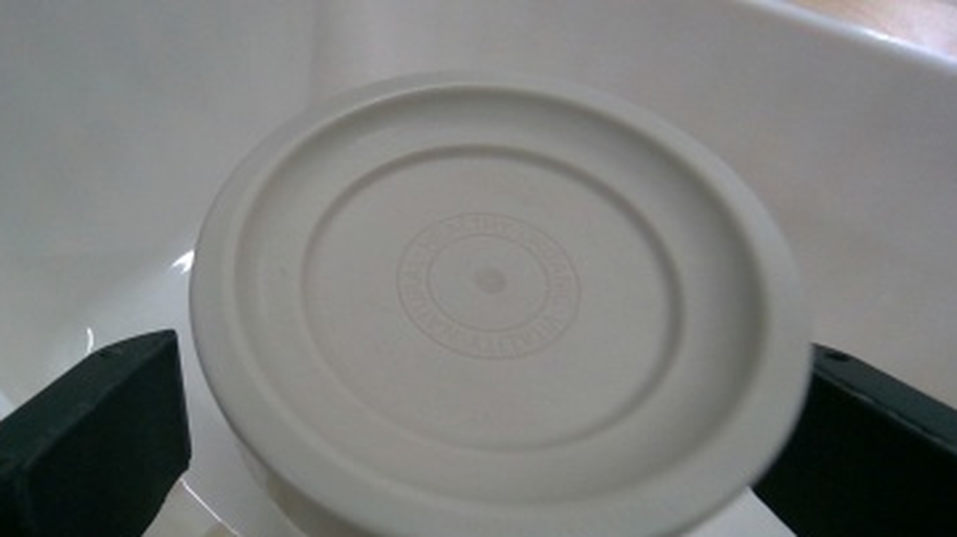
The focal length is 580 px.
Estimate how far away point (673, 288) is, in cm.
7.9
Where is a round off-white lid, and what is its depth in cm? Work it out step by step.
Position in the image: (498, 312)
Opposite edges: (192, 320), (804, 320)
Size in pixels = 804 - 192 = 612 px
True size ≈ 7.5 cm
Distance = focal length × true size / size in pixels = 580 × 7.5 / 612 = 7.1 cm
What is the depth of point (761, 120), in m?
0.120
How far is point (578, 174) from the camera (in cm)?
9.0
